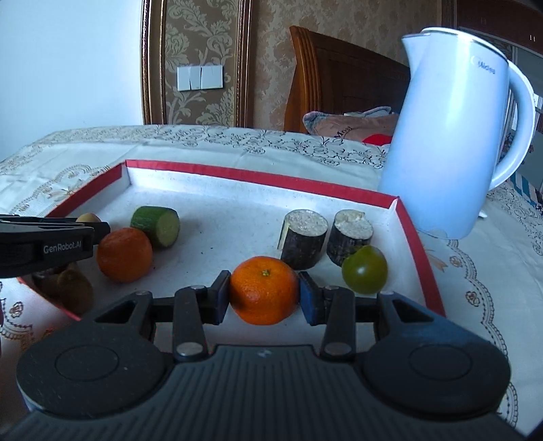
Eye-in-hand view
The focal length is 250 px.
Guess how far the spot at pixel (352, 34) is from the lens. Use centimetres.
Roughly 111.2 cm
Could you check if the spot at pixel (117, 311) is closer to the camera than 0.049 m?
No
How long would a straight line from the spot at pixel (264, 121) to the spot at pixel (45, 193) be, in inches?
Roughly 38.7 in
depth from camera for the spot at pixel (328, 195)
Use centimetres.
Roughly 24.5 cm
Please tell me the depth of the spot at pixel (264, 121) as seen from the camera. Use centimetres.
Roughly 111.0 cm
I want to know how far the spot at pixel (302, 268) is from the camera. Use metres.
Roughly 0.189 m
